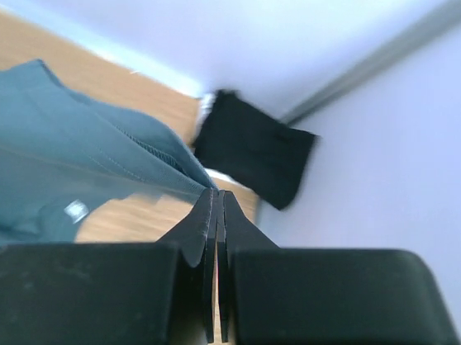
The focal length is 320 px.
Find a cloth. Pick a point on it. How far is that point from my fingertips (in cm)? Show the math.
Where the fingertips would meet: pixel (217, 194), depth ≈ 14.9 cm
Cloth: pixel (241, 143), depth ≈ 66.9 cm
Forward = object depth - fingertip depth = 66.9 - 14.9 = 52.0 cm
Right of the fingertips ≈ 4.0 cm
Down from the fingertips ≈ -4.2 cm
Distance = sqrt(forward^2 + right^2 + down^2) = sqrt(52.0^2 + 4.0^2 + (-4.2)^2) = 52.3 cm
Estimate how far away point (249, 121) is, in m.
0.694
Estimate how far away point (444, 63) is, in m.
0.471
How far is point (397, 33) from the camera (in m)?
0.535
